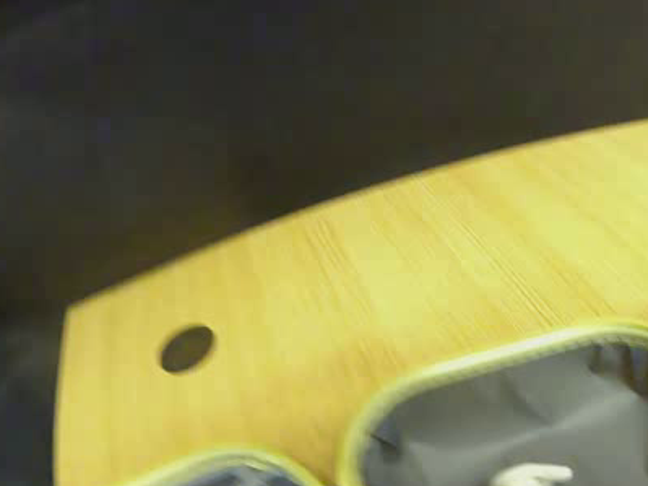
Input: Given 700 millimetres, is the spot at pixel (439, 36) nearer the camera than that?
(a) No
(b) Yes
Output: b
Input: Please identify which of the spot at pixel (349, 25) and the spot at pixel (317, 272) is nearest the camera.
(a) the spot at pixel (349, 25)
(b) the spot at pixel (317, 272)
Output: a
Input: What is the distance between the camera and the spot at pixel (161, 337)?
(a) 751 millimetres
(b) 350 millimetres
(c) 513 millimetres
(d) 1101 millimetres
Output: c
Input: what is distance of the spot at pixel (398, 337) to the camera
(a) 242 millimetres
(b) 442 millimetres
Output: b
